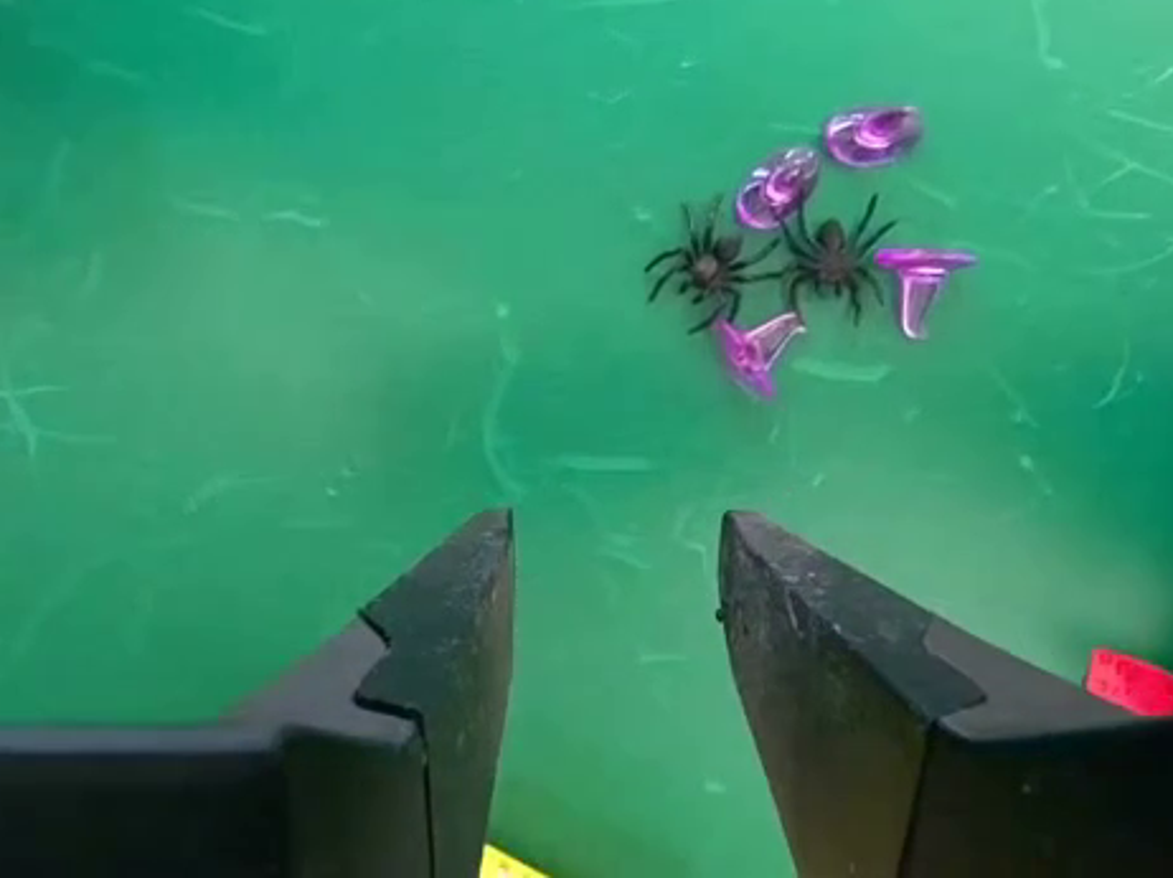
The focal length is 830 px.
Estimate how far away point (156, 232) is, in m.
0.212
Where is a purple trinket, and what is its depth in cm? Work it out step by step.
Location: (872, 133)
Edges: (827, 142), (920, 131)
Apparent span = sqrt((920 - 827)**2 + (142 - 131)**2) = 94 px
Physical span ~ 2.3 cm
Distance = focal length * physical span / apparent span = 830 * 2.3 / 94 = 20.3 cm
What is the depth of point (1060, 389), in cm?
20.8
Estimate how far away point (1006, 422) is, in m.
0.209
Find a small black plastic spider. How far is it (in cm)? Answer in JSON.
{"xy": [707, 267], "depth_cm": 20.8}
